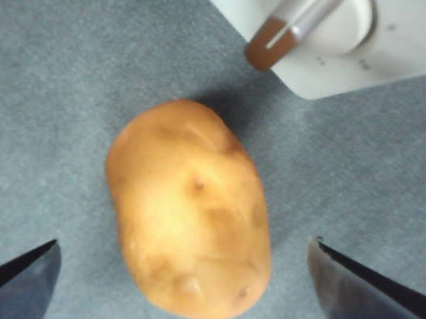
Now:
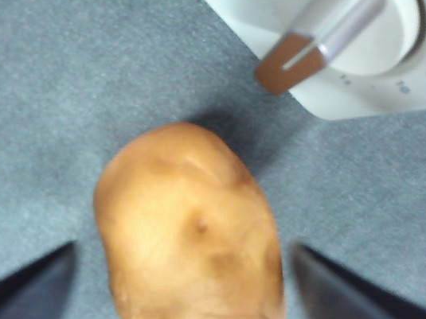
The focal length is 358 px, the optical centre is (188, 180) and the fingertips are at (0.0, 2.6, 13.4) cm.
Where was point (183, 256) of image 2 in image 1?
[183, 209]
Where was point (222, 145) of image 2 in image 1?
[218, 119]
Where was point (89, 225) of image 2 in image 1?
[98, 193]
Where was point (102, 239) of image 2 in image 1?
[112, 199]
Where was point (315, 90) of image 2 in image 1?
[298, 72]
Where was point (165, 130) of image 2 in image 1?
[167, 105]
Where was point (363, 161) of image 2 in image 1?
[343, 141]
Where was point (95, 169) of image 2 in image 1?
[104, 143]
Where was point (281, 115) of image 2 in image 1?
[270, 98]
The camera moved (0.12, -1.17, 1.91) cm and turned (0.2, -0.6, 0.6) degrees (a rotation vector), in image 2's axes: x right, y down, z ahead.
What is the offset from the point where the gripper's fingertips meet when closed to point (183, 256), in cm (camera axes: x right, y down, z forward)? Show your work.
Match in image 1: (183, 209)
Lens distortion: small
Corrected for the turn = (183, 209) rotated by (-0.2, 0.6, -0.6) degrees = (187, 210)
Parallax in y = 210 − 256 = -46 px
Pixels from centre = 210 − 180 = 30 px
Depth = (focal length × move down − pixels from centre × move ahead) ÷ parallax = (358 × (-1.17) − 30 × 1.91) ÷ (-46) = (-418.86 − 57.3) ÷ (-46) = -476.16 ÷ (-46) = 10.4 cm
Right of the camera = (x − centre x) × depth ÷ focal length = (183 − 188) × 10.4 ÷ 358 = -0.1 cm
Down from the camera = (y − centre y) × depth ÷ focal length = (256 − 180) × 10.4 ÷ 358 = 2.2 cm
Offset = (right, down, depth) − fingertips = (-0.1, 2.2, 10.4) − (0.0, 2.6, 13.4) = (-0.1, -0.4, -3.0) cm
If I closed now, would that point be between the fingertips? maybe
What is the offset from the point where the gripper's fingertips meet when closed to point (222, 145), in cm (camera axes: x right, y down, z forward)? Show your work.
Match in image 1: (218, 119)
Lens distortion: small
Corrected for the turn = (218, 119) rotated by (-0.2, 0.6, -0.6) degrees = (221, 120)
Parallax in y = 120 − 145 = -25 px
Pixels from centre = 120 − 180 = -60 px
Depth = (focal length × move down − pixels from centre × move ahead) ÷ parallax = (358 × (-1.17) − (-60) × 1.91) ÷ (-25) = (-418.86 − (-114.6)) ÷ (-25) = -304.26 ÷ (-25) = 12.2 cm
Right of the camera = (x − centre x) × depth ÷ focal length = (222 − 188) × 12.2 ÷ 358 = 1.2 cm
Down from the camera = (y − centre y) × depth ÷ focal length = (145 − 180) × 12.2 ÷ 358 = -1.2 cm
Offset = (right, down, depth) − fingertips = (1.2, -1.2, 12.2) − (0.0, 2.6, 13.4) = (1.2, -3.8, -1.2) cm
If I closed now, would that point be between the fingertips? no
